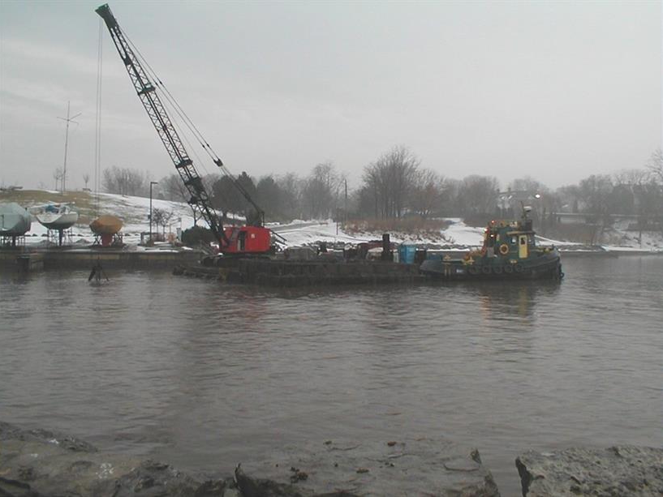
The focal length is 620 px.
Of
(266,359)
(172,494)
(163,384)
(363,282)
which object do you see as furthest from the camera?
(363,282)

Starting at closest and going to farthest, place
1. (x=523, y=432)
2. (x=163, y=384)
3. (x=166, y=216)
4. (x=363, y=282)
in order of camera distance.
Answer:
(x=523, y=432), (x=163, y=384), (x=363, y=282), (x=166, y=216)

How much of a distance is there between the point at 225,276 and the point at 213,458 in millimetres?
27004

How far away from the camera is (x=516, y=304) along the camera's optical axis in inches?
959

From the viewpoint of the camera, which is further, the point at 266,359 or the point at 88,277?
the point at 88,277

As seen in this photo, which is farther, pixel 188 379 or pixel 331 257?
pixel 331 257

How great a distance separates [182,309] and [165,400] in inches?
478

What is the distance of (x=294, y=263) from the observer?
31.9 m

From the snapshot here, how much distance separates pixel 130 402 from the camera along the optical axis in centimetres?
956

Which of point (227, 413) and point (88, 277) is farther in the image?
point (88, 277)

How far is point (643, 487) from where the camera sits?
4900 millimetres

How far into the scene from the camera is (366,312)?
21.3 metres

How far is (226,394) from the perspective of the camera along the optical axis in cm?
1014

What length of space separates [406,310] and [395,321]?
2873 millimetres

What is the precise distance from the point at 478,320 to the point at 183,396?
1180cm

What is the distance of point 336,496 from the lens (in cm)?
465

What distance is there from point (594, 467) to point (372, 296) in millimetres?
21920

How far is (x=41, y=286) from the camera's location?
29.1m

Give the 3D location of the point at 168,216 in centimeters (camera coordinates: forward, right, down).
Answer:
(7286, -1902, -369)

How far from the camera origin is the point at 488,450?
7525 mm

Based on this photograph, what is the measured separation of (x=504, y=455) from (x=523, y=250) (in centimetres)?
2796

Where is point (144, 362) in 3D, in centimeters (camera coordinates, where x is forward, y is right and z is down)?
(1265, -378, 230)

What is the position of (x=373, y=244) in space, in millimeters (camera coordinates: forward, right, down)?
(37877, 2557, -244)
